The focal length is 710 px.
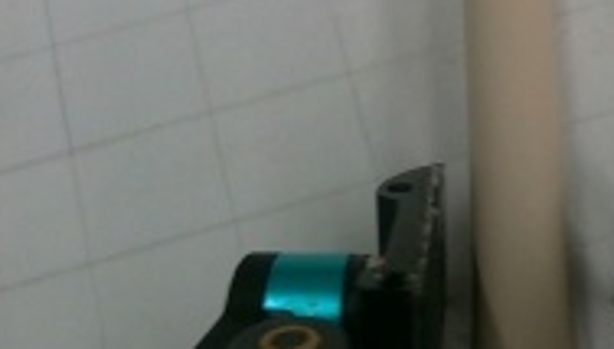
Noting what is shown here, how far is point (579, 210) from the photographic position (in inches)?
4.22

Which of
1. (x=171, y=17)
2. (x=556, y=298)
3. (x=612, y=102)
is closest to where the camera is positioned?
(x=556, y=298)

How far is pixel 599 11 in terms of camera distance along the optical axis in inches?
4.56

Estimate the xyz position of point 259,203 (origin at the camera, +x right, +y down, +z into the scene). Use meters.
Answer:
(-0.007, 0.005, 0.120)

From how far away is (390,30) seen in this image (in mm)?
123

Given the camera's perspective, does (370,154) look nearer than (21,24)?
Yes

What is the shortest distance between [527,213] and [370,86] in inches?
1.73

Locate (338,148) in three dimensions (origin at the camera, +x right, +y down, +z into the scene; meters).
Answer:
(0.006, -0.004, 0.119)

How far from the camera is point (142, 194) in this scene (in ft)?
0.409

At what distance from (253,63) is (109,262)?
0.040 m

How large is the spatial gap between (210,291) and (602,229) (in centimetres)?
6.2

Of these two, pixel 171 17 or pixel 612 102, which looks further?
pixel 171 17

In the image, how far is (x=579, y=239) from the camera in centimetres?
10.2

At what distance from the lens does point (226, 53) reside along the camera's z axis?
129 millimetres

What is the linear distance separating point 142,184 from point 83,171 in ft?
0.034

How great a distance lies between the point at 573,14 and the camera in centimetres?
11.7

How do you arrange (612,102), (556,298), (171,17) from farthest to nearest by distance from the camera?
(171,17), (612,102), (556,298)

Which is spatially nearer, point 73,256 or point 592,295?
point 592,295

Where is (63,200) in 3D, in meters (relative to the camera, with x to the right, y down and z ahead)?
(-0.039, 0.004, 0.127)

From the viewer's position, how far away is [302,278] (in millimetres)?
75

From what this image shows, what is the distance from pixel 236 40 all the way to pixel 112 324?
5.1cm

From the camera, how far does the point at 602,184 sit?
108 millimetres
